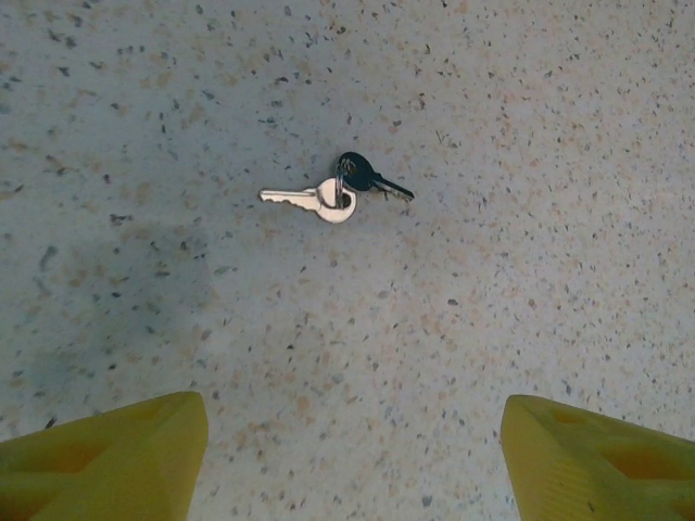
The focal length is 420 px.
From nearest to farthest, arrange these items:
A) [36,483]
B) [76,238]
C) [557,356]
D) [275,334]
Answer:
[36,483], [76,238], [275,334], [557,356]

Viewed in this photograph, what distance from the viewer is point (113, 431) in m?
0.071

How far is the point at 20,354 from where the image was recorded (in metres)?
0.101

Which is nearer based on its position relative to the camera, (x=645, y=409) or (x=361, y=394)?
(x=361, y=394)

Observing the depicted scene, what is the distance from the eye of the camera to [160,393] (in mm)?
113

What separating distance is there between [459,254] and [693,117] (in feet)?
0.565

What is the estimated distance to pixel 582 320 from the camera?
18.2cm

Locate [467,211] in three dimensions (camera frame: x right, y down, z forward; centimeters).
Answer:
(4.5, -1.8, 15.8)

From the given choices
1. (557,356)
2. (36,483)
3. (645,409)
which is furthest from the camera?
(645,409)

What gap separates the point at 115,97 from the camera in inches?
4.35

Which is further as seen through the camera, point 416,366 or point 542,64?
point 542,64

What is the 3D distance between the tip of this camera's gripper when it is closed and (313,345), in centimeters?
4.1

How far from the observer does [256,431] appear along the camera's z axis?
0.405 ft

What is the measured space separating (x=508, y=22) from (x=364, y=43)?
70mm

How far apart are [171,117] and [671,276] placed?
0.237 meters

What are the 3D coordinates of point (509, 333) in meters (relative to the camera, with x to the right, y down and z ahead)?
(0.063, 0.029, 0.165)

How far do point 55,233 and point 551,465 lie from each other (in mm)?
120

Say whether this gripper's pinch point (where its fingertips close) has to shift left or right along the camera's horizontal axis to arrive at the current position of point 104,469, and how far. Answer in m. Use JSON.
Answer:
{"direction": "left", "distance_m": 0.036}

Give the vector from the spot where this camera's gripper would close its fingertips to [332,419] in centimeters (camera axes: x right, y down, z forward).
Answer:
(-0.6, 1.6, 4.0)

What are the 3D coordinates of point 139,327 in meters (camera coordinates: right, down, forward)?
(-0.055, 0.018, 0.111)

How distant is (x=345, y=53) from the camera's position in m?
0.138

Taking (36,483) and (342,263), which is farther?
(342,263)

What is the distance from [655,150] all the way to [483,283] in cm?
12.8

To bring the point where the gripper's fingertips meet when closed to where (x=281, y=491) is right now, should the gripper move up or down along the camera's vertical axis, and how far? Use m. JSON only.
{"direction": "down", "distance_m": 0.035}

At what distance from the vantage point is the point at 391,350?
143 mm

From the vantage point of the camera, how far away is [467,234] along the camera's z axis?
0.157 metres

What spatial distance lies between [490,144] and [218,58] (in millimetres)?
102
